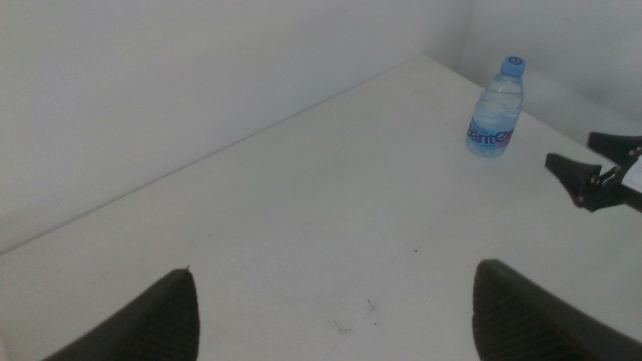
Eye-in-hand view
The bottle width? Give it in cm. Number only.
=> 6
depth from camera for the bottle
Give it in cm. Number only.
=> 66
